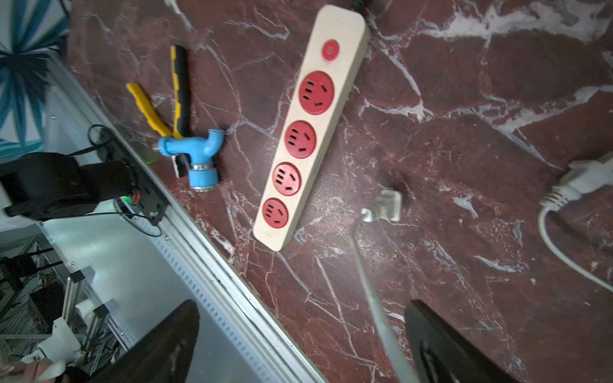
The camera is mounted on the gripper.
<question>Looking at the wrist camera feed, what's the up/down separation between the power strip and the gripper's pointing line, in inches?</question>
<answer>4.2 inches up</answer>
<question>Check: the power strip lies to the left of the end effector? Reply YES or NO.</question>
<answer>NO</answer>
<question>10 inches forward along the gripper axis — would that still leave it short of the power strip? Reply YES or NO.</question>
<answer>NO</answer>
